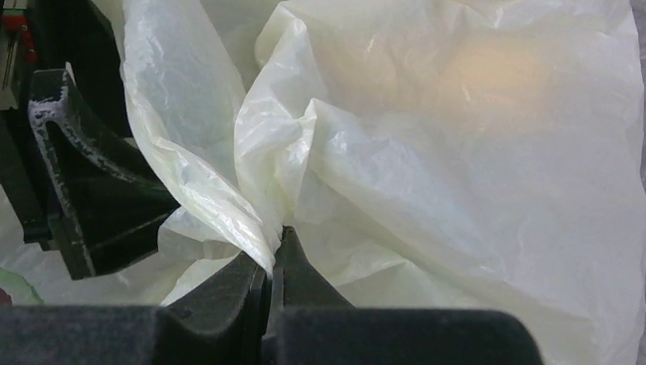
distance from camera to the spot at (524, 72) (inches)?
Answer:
8.0 in
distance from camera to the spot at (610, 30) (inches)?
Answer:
7.6 in
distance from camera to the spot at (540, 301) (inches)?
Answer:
7.4 in
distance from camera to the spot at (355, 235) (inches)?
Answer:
7.1 in
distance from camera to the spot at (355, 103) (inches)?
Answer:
8.1 in
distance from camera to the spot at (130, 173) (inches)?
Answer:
6.3 in
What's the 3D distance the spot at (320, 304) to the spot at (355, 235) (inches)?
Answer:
4.1 in
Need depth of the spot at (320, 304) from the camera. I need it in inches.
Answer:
3.1 in
